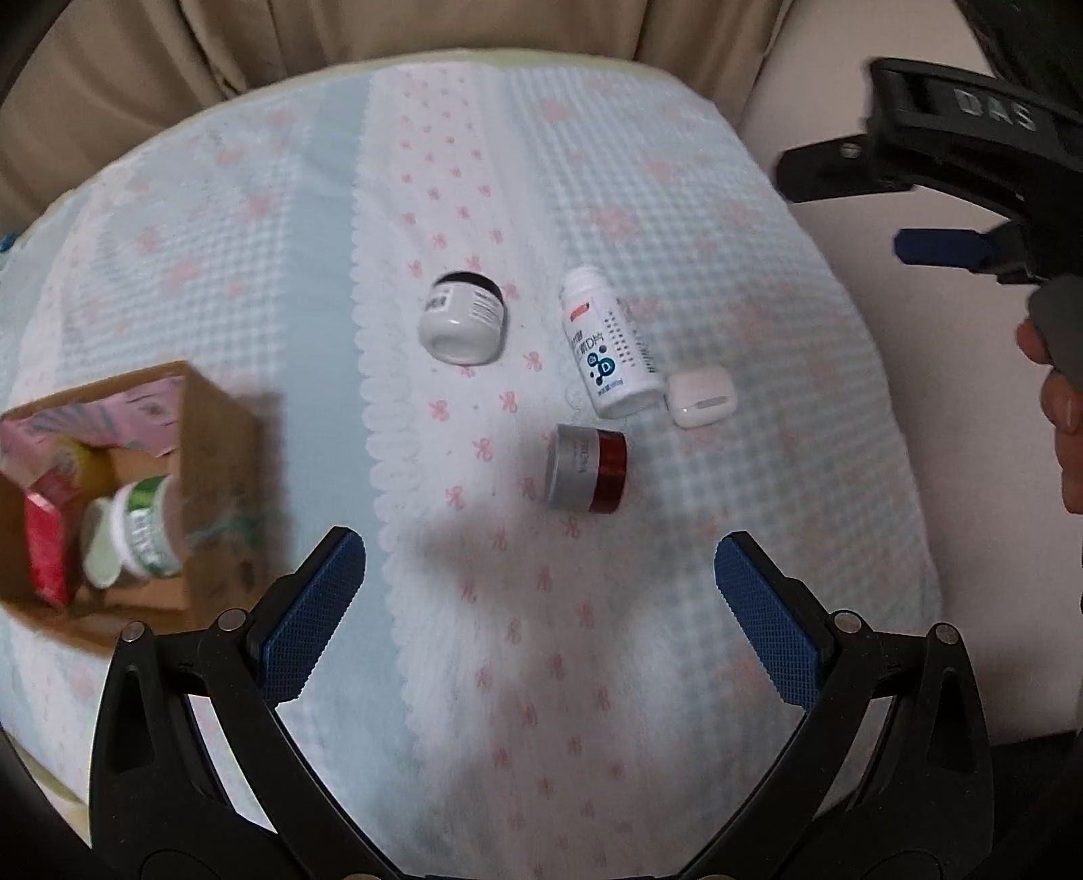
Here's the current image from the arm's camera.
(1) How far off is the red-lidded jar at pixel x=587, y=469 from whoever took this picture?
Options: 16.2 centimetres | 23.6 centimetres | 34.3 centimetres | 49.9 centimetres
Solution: 23.6 centimetres
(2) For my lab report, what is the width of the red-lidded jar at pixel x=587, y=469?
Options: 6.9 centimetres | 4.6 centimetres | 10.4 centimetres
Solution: 4.6 centimetres
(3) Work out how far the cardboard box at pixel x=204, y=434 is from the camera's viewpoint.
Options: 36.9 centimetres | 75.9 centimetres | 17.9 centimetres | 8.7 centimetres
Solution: 17.9 centimetres
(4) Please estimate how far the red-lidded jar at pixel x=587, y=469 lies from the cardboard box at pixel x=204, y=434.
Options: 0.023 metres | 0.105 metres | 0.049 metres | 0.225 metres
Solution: 0.225 metres
